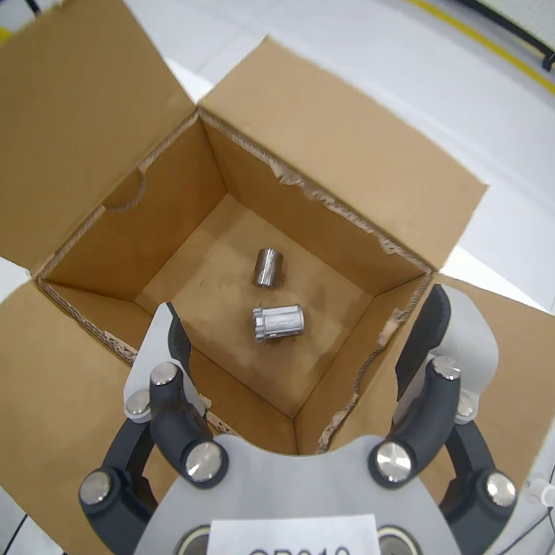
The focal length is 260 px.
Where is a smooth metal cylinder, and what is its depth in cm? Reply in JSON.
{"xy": [268, 268], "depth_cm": 35.8}
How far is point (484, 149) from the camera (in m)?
1.280
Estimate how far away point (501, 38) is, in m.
1.472
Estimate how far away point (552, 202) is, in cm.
126.1
